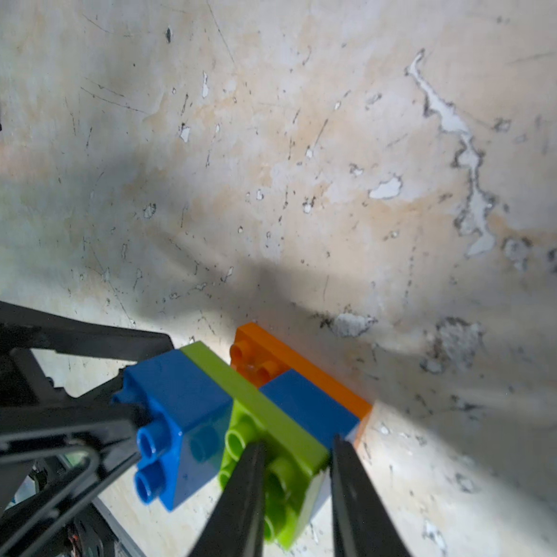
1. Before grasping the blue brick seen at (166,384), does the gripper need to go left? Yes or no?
Yes
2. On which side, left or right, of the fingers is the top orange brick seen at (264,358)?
Left
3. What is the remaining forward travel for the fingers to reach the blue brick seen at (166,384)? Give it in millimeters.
12 millimetres
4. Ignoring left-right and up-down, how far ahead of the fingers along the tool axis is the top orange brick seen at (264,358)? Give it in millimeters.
37 millimetres
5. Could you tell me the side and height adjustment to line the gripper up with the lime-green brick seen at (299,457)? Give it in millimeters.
Right by 2 millimetres, up by 10 millimetres
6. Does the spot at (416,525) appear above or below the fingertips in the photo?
Below
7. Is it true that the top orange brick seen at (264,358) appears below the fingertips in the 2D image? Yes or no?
No
